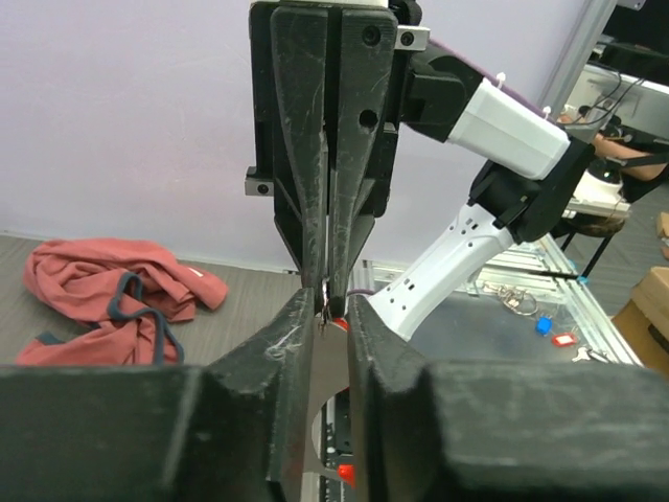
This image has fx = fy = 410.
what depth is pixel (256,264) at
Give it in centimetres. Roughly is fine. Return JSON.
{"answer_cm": 85}
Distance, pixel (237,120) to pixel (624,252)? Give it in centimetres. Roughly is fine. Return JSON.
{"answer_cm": 297}
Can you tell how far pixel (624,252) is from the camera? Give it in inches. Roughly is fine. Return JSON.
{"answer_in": 108}
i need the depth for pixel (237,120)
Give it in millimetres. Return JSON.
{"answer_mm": 672}
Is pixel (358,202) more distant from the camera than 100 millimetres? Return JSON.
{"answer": true}
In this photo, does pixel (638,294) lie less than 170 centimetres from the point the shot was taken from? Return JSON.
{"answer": true}
